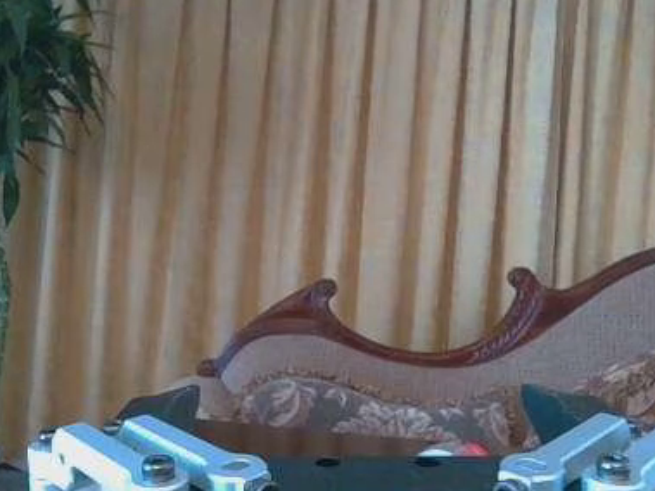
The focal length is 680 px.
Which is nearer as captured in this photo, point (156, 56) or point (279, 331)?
point (279, 331)

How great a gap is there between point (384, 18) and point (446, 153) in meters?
0.542

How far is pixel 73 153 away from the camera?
8.262 ft

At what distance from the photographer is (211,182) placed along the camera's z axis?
251.1cm

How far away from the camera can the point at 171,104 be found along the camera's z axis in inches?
98.63

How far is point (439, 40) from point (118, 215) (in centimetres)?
133.8

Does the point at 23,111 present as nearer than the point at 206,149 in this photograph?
Yes

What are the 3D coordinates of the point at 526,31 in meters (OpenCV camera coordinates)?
(0.712, -0.767, 2.431)

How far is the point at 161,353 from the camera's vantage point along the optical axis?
100.13 inches

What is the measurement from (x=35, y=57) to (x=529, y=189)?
5.395ft

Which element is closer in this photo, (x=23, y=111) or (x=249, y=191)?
(x=23, y=111)

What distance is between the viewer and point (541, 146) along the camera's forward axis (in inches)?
95.11

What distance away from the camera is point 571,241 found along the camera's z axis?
97.45 inches

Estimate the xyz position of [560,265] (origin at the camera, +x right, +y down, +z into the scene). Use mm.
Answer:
(850, 71, 2484)

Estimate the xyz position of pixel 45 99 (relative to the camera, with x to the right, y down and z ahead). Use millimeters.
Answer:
(-861, -448, 2075)

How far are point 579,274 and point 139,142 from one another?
1.689 m

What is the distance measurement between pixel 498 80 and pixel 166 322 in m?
1.500

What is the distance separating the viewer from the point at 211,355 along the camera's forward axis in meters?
2.528

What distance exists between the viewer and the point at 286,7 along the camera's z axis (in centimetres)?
248.8

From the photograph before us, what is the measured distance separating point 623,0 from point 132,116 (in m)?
1.851

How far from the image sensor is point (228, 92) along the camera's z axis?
2.500 m
